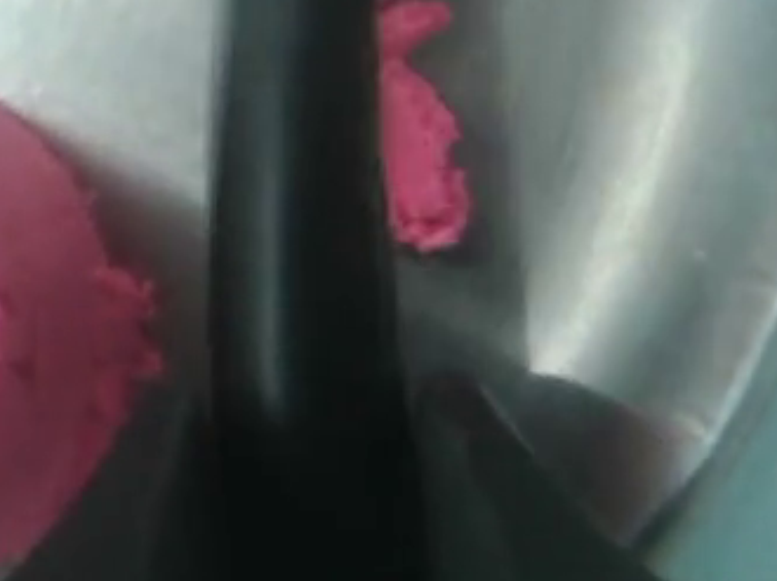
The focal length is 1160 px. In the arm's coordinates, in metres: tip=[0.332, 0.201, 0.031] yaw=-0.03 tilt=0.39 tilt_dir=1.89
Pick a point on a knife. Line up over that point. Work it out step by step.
Knife: pixel (302, 177)
Where the gripper would land: (281, 517)
Gap right in the image ≈ 0.003 m
Gap up in the image ≈ 0.035 m
Image right, in the arm's axes = (cos(yaw), sin(yaw)) = (cos(-0.03), sin(-0.03)) = (1.000, -0.030)
Image up, in the arm's axes = (-sin(yaw), cos(yaw)) = (0.030, 1.000)
Move = gap right × image right + gap up × image up = 0.003 × (1.000, -0.030) + 0.035 × (0.030, 1.000) = (0.004, 0.035) m
Target = tip + move = (0.332, 0.201) + (0.004, 0.035) = (0.336, 0.236) m
Distance to move = √(0.004² + 0.035²) = 0.035 m
Lined up before the move (within 0.02 m)? 0.035 ≥ 0.02, so no
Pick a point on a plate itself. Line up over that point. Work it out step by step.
Plate itself: pixel (620, 59)
Where the gripper would land: (281, 517)
Gap right in the image ≈ 0.037 m
Gap up in the image ≈ 0.049 m
Image right, in the arm's axes = (cos(yaw), sin(yaw)) = (cos(-0.03), sin(-0.03)) = (1.000, -0.030)
Image up, in the arm's axes = (-sin(yaw), cos(yaw)) = (0.030, 1.000)
Move = gap right × image right + gap up × image up = 0.037 × (1.000, -0.030) + 0.049 × (0.030, 1.000) = (0.038, 0.048) m
Target = tip + move = (0.332, 0.201) + (0.038, 0.048) = (0.370, 0.249) m
Distance to move = √(0.038² + 0.048²) = 0.061 m
Lined up before the move (within 0.02 m)? 0.061 ≥ 0.02, so no
